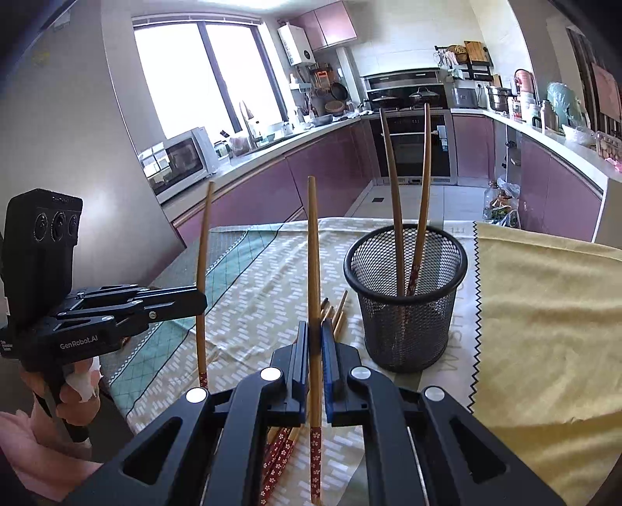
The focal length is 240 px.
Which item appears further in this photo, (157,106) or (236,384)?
(157,106)

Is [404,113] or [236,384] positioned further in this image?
[404,113]

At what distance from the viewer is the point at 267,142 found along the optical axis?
1.670 m

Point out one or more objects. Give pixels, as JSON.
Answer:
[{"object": "black mesh holder", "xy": [406, 301]}, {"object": "yellow cloth", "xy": [544, 311]}]

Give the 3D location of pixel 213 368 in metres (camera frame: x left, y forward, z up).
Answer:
(0.115, 0.245, -0.115)

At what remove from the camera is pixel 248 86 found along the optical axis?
5.530 ft

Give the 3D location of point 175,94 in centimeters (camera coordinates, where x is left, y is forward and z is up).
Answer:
(93.7, 110.9, 120.0)

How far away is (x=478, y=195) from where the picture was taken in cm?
173.7

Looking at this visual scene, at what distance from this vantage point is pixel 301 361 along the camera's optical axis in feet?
0.288

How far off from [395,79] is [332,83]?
764mm

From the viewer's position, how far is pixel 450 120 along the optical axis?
5.238 feet

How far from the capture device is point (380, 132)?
202.1 cm

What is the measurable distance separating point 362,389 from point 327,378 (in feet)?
0.044

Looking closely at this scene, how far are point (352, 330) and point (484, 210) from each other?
174.2 cm

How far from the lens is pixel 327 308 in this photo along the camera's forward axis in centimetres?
27.3

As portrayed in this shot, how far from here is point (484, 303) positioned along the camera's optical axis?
20.6cm

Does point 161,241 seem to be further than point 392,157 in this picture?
Yes

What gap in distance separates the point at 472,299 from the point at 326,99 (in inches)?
115.35
